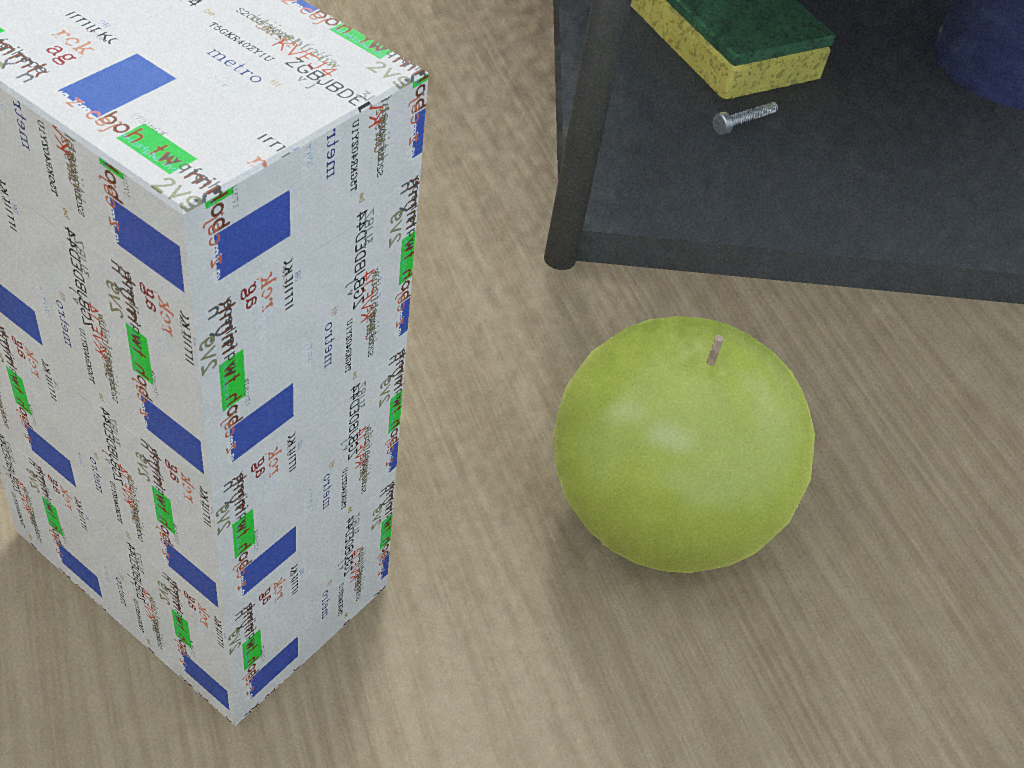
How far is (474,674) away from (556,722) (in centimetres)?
2.8

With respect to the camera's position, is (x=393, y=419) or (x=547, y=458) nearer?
(x=393, y=419)

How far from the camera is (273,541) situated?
0.965ft

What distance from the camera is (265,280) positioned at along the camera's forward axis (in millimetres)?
231

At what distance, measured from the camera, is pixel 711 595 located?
1.268ft

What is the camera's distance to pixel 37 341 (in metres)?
0.274

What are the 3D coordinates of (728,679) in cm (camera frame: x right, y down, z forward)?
(6.5, 8.9, 36.7)

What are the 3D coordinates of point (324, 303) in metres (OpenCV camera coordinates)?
(-0.039, -0.017, 0.253)

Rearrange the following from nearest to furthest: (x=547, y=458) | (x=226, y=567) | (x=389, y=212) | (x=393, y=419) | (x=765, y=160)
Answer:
(x=389, y=212) → (x=226, y=567) → (x=393, y=419) → (x=547, y=458) → (x=765, y=160)

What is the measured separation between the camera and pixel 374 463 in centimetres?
31.7

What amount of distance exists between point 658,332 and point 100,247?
182 millimetres

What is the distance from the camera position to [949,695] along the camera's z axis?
1.221ft

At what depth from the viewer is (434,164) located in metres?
0.517

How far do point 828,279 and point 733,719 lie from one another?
20.5 centimetres

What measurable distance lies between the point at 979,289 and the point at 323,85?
350 mm

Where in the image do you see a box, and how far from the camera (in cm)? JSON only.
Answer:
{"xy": [206, 318], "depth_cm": 22.3}

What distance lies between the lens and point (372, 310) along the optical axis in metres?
0.272

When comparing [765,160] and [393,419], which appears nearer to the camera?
[393,419]
